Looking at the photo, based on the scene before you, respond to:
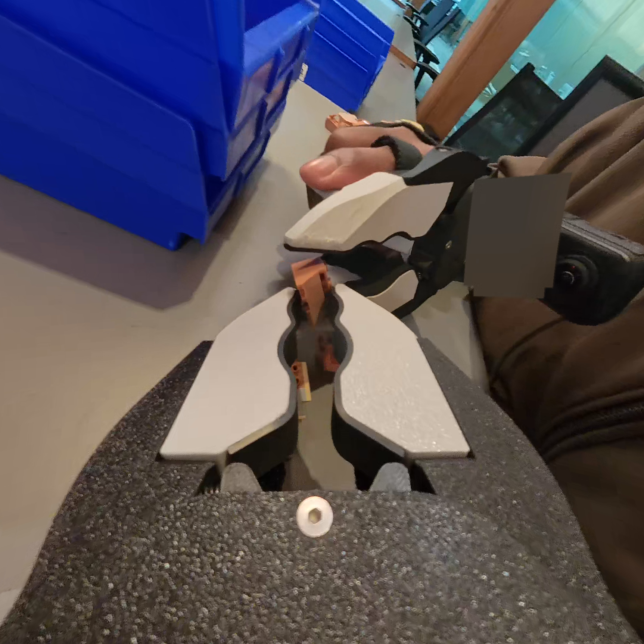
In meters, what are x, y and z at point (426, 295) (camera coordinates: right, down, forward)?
(0.071, -0.019, 0.205)

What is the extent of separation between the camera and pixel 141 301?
0.183 meters

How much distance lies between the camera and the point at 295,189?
1.048ft

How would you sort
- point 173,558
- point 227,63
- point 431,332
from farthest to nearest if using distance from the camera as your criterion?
1. point 431,332
2. point 227,63
3. point 173,558

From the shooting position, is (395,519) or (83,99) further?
(83,99)

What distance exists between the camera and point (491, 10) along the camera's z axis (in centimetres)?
113.9

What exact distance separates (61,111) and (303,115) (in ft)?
1.165

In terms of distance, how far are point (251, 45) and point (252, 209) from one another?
0.466 feet

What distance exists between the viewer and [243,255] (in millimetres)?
238

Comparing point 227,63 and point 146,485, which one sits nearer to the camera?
point 146,485

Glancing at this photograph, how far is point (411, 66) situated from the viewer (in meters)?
1.338

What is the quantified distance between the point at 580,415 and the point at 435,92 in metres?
1.670

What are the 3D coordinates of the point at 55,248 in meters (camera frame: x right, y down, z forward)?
(-0.158, -0.044, 0.174)

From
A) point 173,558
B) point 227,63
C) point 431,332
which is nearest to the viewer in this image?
point 173,558

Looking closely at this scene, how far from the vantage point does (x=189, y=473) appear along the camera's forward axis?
0.060m

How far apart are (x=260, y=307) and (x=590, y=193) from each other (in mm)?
308

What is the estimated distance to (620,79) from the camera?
0.575 metres

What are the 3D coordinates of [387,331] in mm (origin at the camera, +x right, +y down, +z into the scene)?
(21, 3, 99)

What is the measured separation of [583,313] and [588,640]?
161 mm

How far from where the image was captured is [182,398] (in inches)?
2.98

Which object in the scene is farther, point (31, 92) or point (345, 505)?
point (31, 92)

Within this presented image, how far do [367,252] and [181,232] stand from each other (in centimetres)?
12.0

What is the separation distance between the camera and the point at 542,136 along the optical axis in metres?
0.672
